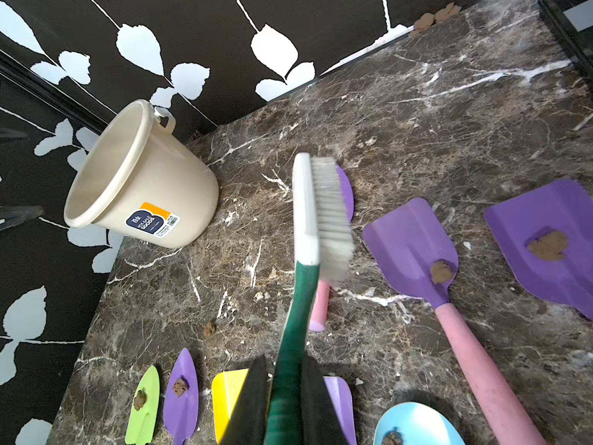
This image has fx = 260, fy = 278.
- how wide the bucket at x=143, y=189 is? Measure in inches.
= 9.7
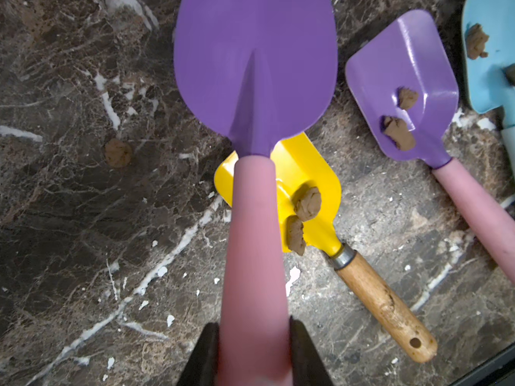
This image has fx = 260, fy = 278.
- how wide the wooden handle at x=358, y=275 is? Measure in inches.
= 0.8
